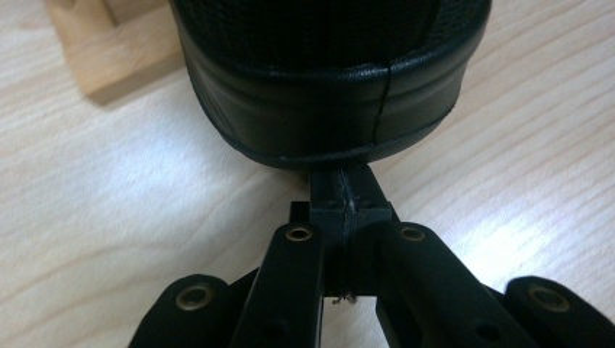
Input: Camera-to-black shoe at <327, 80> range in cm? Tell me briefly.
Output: The black shoe at <327, 80> sits about 5.8 centimeters away.
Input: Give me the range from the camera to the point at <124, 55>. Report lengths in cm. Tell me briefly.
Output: 11.6 centimeters.
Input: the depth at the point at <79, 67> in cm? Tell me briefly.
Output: It's 11.5 centimeters away.
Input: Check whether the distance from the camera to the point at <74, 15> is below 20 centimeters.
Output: yes
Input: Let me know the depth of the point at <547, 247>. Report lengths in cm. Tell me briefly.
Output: Maybe 11.4 centimeters.
